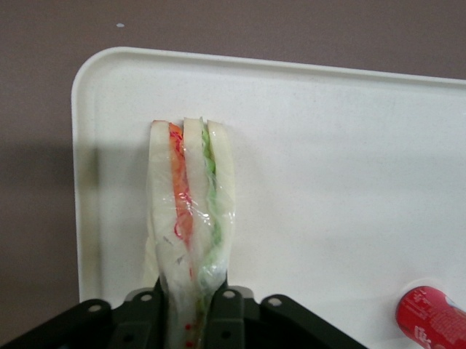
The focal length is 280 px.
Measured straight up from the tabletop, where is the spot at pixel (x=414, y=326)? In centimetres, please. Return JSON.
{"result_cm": 1.8}

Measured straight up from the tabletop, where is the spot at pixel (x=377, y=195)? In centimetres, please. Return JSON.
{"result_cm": 0.0}

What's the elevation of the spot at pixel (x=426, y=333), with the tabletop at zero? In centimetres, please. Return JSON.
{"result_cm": 2.9}

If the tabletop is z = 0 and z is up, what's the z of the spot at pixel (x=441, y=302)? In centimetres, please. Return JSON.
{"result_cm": 1.8}

